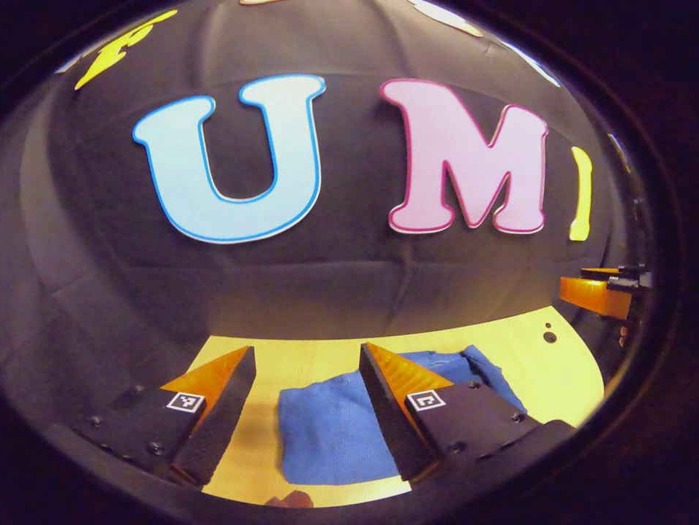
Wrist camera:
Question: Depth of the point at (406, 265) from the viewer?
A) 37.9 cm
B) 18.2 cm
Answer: A) 37.9 cm

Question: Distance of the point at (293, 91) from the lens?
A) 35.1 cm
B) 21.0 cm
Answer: B) 21.0 cm

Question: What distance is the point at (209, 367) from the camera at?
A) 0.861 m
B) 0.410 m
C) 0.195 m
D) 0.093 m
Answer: D) 0.093 m

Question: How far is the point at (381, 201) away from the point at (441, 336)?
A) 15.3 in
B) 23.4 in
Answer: A) 15.3 in

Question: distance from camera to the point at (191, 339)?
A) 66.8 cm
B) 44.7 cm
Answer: B) 44.7 cm

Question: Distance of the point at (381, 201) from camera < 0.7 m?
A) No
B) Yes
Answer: B) Yes

